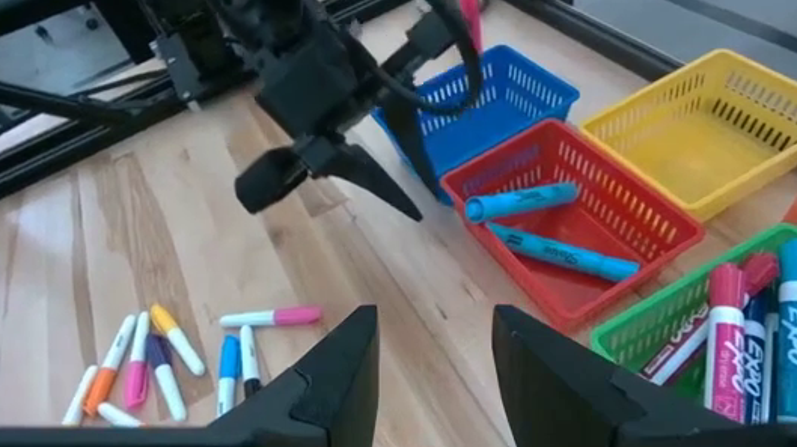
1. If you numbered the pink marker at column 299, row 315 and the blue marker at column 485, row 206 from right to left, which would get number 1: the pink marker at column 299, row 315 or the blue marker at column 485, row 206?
The blue marker.
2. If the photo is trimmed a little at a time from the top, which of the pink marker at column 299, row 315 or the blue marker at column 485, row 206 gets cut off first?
The blue marker.
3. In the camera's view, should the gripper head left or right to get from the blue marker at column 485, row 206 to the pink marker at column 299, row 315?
Left.
